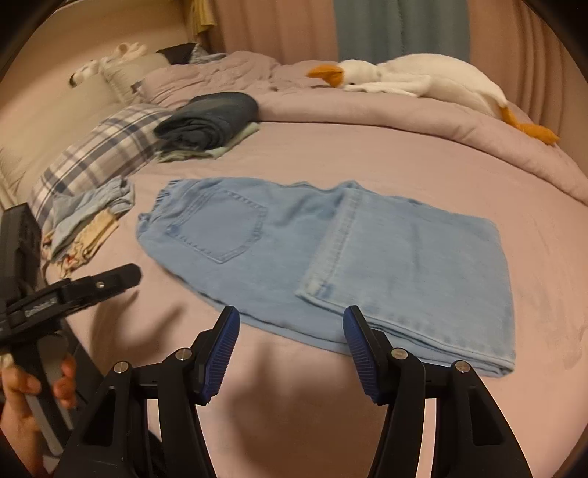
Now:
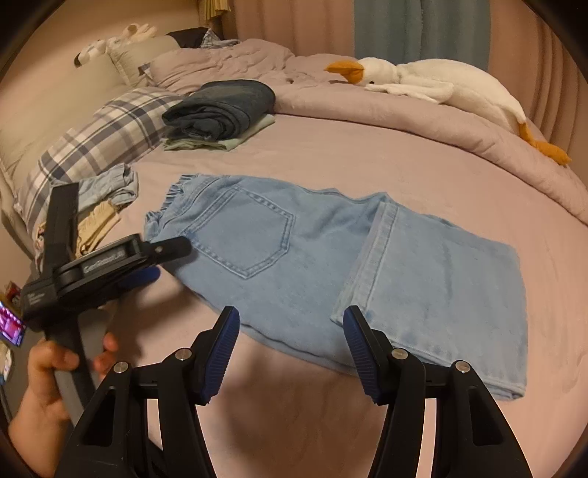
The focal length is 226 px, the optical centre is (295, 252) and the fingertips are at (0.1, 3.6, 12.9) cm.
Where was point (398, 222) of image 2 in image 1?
[363, 205]
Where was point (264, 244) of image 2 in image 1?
[239, 233]
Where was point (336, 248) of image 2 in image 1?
[304, 233]
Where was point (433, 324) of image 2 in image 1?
[399, 296]
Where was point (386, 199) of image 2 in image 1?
[352, 186]
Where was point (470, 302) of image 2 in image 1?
[441, 275]
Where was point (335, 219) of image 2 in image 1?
[305, 208]
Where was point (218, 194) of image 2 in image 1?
[199, 193]
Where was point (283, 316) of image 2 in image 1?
[251, 292]
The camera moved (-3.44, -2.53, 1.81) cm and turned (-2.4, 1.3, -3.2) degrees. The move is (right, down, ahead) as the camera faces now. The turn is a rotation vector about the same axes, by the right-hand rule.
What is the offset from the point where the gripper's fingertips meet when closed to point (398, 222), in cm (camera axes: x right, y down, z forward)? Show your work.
In image 1: (363, 205)
Lens distortion: too large to triangulate
Depth: about 20.2 cm
Right of the camera: about 10.0 cm
Down from the camera: about -2.9 cm
From the fingertips = (right, down, depth) - fingertips = (10.0, -2.9, 20.2) - (0.1, 3.6, 12.9) = (9.9, -6.5, 7.3) cm
Between the fingers? no
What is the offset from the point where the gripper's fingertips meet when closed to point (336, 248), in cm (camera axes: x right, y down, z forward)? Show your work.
In image 1: (304, 233)
Lens distortion: small
Corrected for the turn = (304, 233) rotated by (2.4, -1.3, 3.2) degrees = (300, 224)
Disparity in x = 300 - 336 = -36 px
Pixels from centre = 300 - 295 = 5 px
Depth = (focal length * move right - pixels from centre * move ahead) / disparity = (226 * (-3.44) - 5 * 1.81) / (-36) = (-777.44 - 9.05) / (-36) = -786.49 / (-36) = 21.8 cm
Right of the camera = (x - centre x) * depth / focal length = (336 - 295) * 21.8 / 226 = 4.0 cm
Down from the camera = (y - centre y) * depth / focal length = (248 - 252) * 21.8 / 226 = -0.4 cm
From the fingertips = (right, down, depth) - fingertips = (4.0, -0.4, 21.8) - (0.1, 3.6, 12.9) = (3.9, -4.0, 8.9) cm
Between the fingers? no
